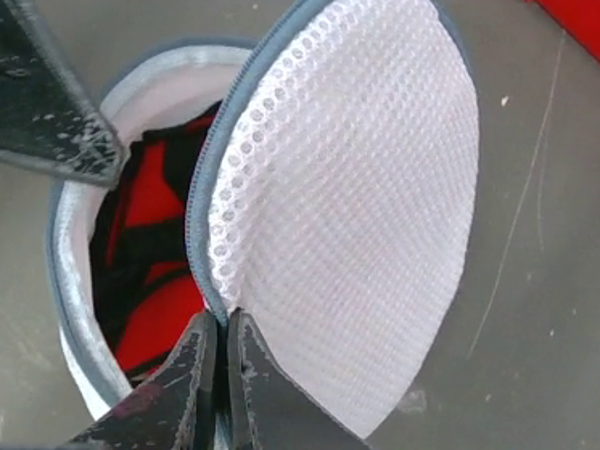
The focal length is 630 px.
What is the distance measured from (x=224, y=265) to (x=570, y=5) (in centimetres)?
31.5

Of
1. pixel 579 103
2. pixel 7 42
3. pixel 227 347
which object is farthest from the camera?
pixel 579 103

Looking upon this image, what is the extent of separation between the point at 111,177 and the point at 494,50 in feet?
0.969

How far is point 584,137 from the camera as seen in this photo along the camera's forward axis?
1.222ft

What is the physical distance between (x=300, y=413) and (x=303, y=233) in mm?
77

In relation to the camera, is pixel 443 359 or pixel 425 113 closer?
pixel 425 113

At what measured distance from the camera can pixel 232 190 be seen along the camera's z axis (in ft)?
0.454

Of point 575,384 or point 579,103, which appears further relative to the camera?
point 579,103

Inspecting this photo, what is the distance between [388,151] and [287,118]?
0.147 feet

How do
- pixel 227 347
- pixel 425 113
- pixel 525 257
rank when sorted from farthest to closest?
pixel 525 257 → pixel 425 113 → pixel 227 347

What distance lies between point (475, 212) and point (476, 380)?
9.2cm

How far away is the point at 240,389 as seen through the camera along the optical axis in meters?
0.096

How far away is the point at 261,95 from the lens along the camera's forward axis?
142mm

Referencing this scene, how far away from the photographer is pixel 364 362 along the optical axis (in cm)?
19.9

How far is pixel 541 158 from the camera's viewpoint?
0.371 m

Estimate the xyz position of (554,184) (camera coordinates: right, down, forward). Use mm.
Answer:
(141, -23, 366)

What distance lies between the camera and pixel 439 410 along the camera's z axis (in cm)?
33.3

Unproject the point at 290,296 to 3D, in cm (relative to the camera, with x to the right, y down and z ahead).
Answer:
(-0.3, 1.8, 16.2)

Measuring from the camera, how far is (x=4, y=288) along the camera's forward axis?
0.372m

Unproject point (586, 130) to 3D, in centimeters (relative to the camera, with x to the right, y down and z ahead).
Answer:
(16.2, -5.3, 37.4)

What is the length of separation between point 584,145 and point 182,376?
0.332 metres

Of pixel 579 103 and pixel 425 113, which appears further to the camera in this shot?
pixel 579 103

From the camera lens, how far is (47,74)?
0.510 feet
